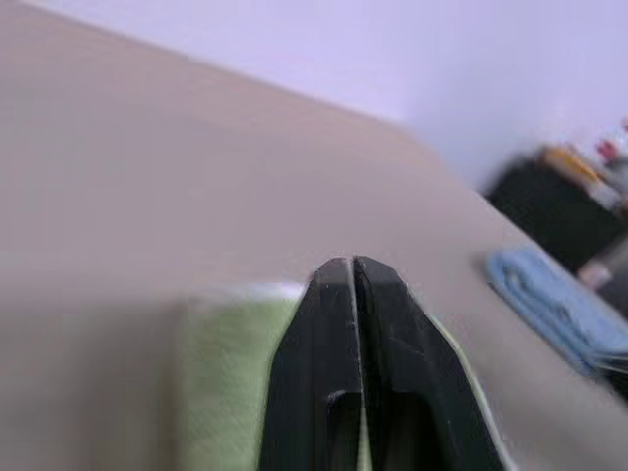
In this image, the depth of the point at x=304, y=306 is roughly 0.074 metres.
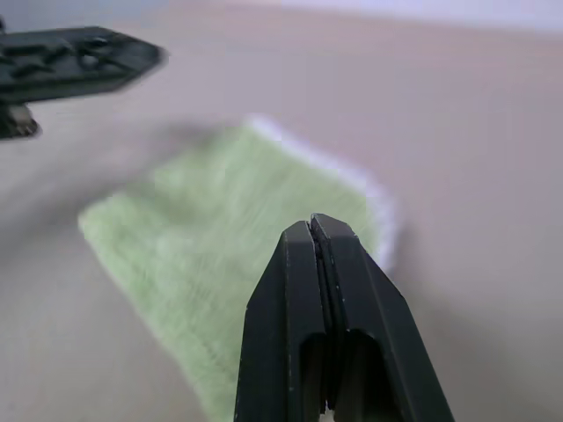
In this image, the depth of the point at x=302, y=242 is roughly 0.076 metres.
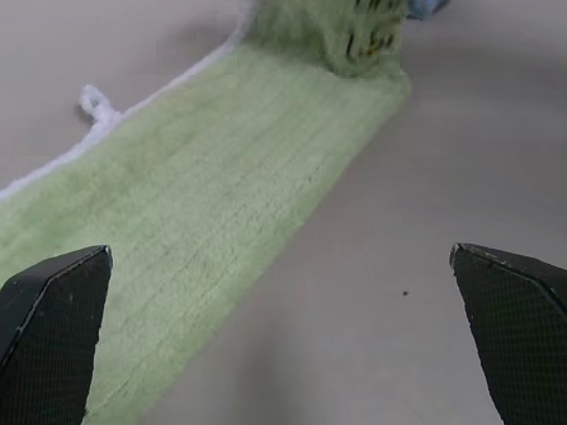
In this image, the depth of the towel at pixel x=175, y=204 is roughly 0.204 metres.
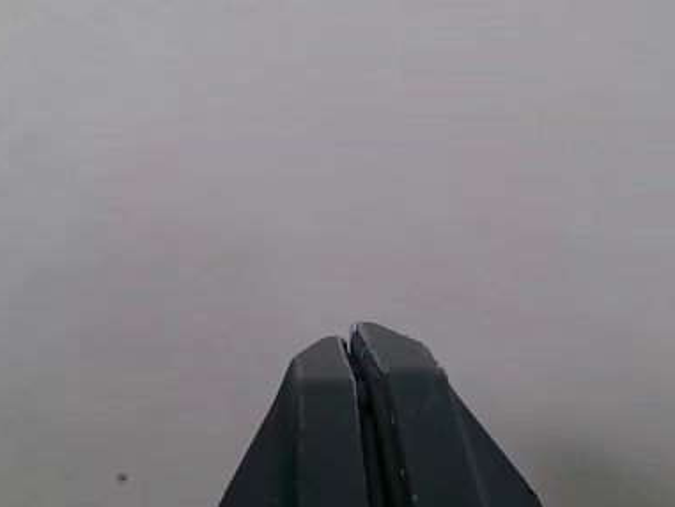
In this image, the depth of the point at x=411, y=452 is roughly 0.065 metres.
